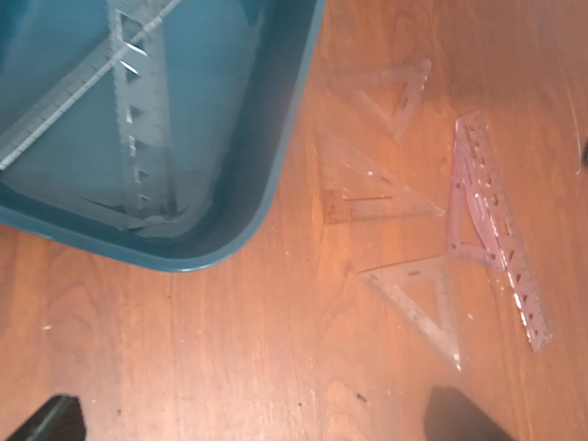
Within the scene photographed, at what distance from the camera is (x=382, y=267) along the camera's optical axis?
0.32 meters

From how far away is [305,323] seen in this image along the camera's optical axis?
28.7cm

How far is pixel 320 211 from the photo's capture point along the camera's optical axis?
295 millimetres

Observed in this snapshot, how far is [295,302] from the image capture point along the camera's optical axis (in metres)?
0.28

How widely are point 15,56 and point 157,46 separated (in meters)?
0.08

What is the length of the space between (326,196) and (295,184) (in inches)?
1.05

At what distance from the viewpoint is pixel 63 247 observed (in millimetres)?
217

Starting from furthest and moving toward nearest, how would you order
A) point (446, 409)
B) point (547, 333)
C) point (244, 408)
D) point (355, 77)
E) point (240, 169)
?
point (547, 333), point (355, 77), point (244, 408), point (240, 169), point (446, 409)

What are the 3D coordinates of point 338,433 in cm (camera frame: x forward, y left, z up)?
(29.4, -2.9, -13.4)

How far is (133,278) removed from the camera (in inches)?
9.24

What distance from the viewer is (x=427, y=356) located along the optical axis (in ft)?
1.09

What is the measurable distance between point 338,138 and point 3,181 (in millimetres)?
219

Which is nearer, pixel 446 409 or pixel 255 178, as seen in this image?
pixel 446 409

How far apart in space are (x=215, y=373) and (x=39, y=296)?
11.0 cm

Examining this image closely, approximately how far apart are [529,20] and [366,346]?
1.186 ft

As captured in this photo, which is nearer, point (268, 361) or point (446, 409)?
point (446, 409)

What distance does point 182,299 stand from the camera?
24.8 cm

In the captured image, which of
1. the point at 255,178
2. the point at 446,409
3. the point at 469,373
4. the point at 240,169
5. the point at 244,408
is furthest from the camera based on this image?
the point at 469,373

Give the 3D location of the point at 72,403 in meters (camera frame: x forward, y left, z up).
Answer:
(0.090, 0.050, -0.038)

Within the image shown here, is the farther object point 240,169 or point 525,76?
point 525,76

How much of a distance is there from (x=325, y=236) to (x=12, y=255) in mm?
195

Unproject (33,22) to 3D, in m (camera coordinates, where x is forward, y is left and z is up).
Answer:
(0.208, 0.150, 0.106)

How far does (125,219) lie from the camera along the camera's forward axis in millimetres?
227
